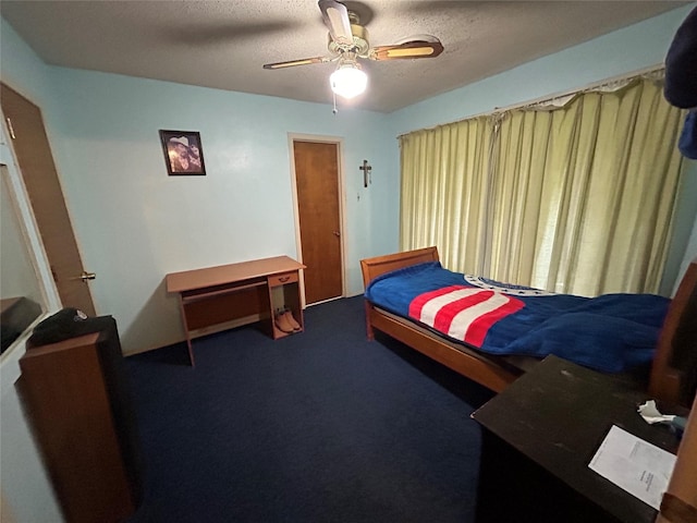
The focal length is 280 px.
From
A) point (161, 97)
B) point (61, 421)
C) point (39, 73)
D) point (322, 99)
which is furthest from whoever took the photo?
point (322, 99)

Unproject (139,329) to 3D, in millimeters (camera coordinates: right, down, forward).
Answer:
(-2014, 657, 2686)

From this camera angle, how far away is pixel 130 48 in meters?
1.88

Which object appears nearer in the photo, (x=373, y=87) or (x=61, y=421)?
(x=61, y=421)

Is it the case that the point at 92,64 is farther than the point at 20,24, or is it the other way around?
the point at 92,64

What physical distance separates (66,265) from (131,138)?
121cm

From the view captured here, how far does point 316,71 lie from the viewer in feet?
7.64

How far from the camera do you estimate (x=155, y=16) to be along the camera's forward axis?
1.55m

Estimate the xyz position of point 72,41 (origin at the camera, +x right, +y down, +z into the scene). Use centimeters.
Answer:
(-175, -139, 176)

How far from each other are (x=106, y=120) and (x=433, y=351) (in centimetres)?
322

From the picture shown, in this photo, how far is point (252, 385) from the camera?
2211mm

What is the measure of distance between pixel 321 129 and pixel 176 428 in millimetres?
3173

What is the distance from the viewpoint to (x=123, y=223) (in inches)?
97.3

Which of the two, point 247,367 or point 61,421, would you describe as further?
point 247,367

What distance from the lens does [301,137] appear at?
319 cm

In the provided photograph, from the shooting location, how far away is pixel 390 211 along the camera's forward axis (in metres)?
4.07

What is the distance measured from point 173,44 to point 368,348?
9.11 ft

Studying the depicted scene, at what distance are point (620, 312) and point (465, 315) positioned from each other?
0.84 meters

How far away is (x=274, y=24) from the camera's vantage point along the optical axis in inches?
65.2

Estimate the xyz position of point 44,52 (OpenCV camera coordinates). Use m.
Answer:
(-2.05, -1.40, 1.87)

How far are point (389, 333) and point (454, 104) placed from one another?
2475 mm

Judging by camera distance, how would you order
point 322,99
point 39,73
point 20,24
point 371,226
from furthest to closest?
point 371,226
point 322,99
point 39,73
point 20,24

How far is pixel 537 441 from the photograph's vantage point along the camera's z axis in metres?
0.83
